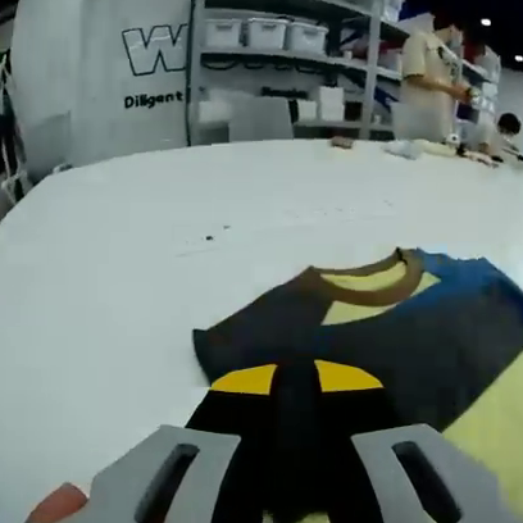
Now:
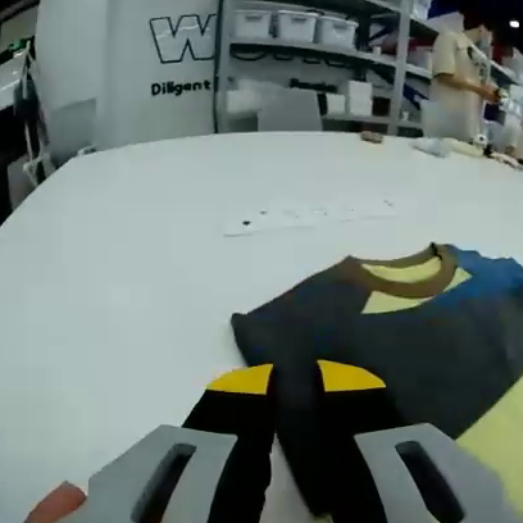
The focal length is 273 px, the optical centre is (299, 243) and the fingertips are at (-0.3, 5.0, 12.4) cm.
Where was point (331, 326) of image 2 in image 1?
[291, 338]
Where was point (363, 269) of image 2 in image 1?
[323, 280]
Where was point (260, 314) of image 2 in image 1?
[221, 330]
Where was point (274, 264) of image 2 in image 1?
[236, 278]
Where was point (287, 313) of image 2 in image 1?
[247, 327]
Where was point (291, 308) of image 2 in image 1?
[251, 322]
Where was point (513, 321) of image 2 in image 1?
[486, 322]
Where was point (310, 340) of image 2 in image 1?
[272, 353]
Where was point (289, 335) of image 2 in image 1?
[249, 349]
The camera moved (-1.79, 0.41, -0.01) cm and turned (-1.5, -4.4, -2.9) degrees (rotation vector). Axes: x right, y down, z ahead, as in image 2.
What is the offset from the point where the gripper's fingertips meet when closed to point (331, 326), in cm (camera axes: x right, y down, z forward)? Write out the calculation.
Same point in image 1: (291, 338)
Lens distortion: small
Corrected for the turn = (291, 338) rotated by (1.5, 4.4, 2.9) degrees = (307, 330)
Parallax in x = 307 − 331 = -24 px
Pixels from centre = 307 − 299 = 8 px
Depth = (focal length × move right − pixels from centre × move ahead) ÷ parallax = (273 × (-1.79) − 8 × (-0.01)) ÷ (-24) = (-488.67 − (-0.08)) ÷ (-24) = -488.59 ÷ (-24) = 20.4 cm
Right of the camera ≈ 2.5 cm
Down from the camera ≈ 6.4 cm
Offset = (right, down, depth) − fingertips = (2.5, 6.4, 20.4) − (-0.3, 5.0, 12.4) = (2.8, 1.4, 8.0) cm
Would the fingertips close on that exact spot? no
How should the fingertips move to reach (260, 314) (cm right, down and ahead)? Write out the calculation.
Same point in image 1: (221, 330)
Lens distortion: too large to triangulate
Depth by eye ≈ 20.5 cm
Right of the camera ≈ -3.0 cm
Down from the camera ≈ 5.5 cm
Offset = (right, down, depth) − fingertips = (-3.0, 5.5, 20.5) − (-0.3, 5.0, 12.4) = (-2.7, 0.5, 8.1) cm
Would the fingertips close on that exact spot? no
